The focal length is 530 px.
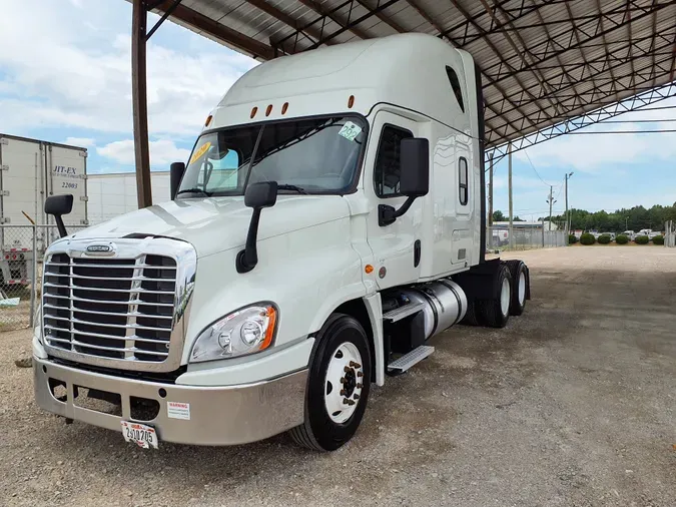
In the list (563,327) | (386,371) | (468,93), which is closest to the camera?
(386,371)

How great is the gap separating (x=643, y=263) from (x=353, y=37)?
16.8 metres

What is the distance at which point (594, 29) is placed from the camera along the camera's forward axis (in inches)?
747

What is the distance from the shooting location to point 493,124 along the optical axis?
2892 cm

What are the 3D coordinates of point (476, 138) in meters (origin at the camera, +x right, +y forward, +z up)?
(1.79, 6.84, 1.48)

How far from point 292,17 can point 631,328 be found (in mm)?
9762

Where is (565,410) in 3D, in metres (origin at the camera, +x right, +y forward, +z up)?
(2.02, 4.70, -1.39)

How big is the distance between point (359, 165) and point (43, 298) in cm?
248

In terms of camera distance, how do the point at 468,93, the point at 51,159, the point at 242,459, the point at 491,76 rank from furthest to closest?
the point at 491,76, the point at 51,159, the point at 468,93, the point at 242,459

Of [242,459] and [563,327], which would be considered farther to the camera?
[563,327]

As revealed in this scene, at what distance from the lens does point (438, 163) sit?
557cm

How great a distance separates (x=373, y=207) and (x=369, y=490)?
2104mm

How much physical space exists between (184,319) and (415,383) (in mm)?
3124

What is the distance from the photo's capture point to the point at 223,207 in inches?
155

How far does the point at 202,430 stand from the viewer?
3051mm

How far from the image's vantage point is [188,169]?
5008 mm

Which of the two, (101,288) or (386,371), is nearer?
(101,288)

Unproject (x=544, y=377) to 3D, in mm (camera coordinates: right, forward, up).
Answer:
(2225, 5703, -1334)

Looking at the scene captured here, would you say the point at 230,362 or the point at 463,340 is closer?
the point at 230,362

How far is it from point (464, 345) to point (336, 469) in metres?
4.02

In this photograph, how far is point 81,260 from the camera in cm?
335

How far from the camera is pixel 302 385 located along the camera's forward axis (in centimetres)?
339

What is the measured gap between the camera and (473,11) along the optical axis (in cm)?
1495
